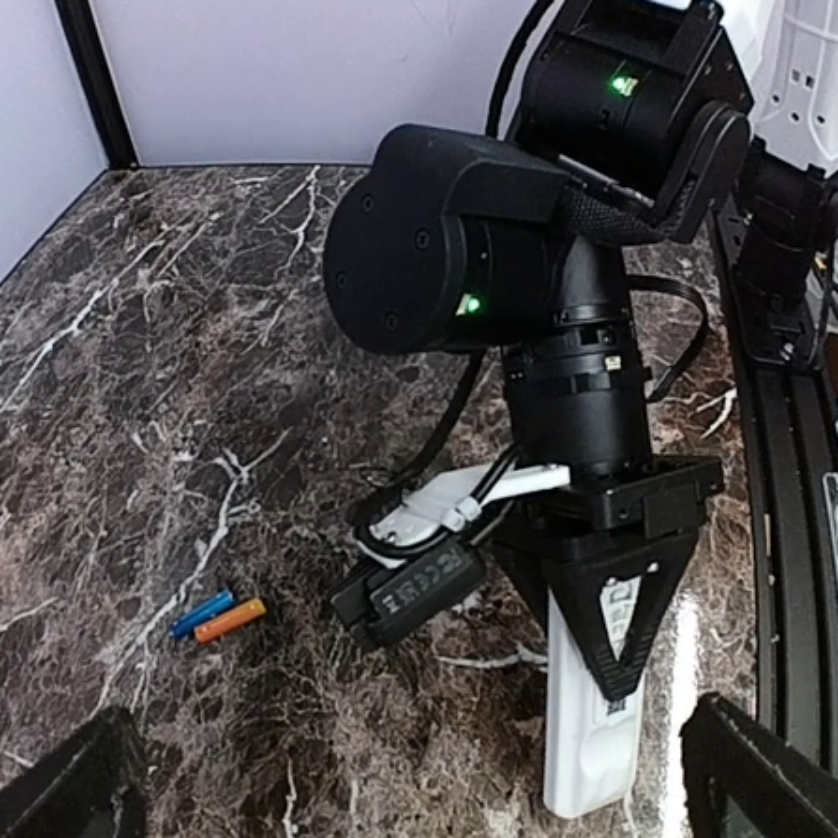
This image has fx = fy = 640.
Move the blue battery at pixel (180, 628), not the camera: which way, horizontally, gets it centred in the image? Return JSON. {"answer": "right"}
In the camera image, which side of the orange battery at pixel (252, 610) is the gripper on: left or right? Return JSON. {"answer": "right"}
